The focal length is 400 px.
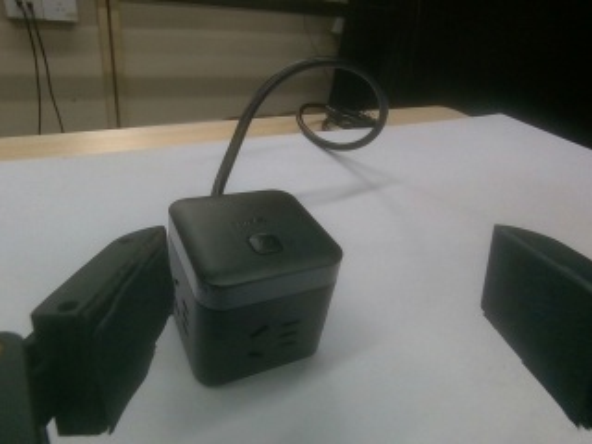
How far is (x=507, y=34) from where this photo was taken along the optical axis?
97.9cm

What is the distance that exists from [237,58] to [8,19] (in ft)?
2.349

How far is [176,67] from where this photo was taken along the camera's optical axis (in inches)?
54.91

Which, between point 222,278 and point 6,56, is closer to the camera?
point 222,278

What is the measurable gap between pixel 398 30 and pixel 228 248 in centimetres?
138.8

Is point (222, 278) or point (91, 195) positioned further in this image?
point (91, 195)

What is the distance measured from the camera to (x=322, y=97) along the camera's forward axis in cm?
176.2

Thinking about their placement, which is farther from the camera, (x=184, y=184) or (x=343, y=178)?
(x=343, y=178)

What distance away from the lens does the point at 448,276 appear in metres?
0.254

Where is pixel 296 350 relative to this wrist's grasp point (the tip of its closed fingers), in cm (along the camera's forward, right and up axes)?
(6.4, -0.7, -4.9)

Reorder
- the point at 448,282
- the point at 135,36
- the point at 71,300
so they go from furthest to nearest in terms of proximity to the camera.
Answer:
the point at 135,36, the point at 448,282, the point at 71,300

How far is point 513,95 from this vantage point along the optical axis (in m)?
0.975

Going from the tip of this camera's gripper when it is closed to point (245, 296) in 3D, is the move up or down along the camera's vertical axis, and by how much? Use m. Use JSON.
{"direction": "down", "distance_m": 0.019}

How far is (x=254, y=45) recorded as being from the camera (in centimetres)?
151.6

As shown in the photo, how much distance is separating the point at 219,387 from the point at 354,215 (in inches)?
6.61

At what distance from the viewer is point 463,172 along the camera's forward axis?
39.8cm

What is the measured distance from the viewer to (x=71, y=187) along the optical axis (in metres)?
0.271

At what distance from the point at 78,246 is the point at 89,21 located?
123.7 cm

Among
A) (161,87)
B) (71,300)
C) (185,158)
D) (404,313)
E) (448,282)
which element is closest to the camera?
(71,300)

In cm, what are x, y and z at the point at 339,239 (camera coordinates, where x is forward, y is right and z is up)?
(26.8, 2.9, -1.2)

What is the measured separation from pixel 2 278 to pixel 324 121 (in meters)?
0.368

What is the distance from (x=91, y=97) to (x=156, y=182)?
1191mm

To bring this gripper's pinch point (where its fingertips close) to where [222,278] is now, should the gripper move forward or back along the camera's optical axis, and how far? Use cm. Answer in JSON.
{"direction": "forward", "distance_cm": 2.5}

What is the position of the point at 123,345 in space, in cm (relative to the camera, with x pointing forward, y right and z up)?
(7.4, -3.2, -2.3)

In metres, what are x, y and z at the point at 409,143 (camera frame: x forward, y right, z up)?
(0.444, 0.125, 0.087)

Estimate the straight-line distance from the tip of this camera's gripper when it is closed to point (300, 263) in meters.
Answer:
0.039

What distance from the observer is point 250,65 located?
154.8cm
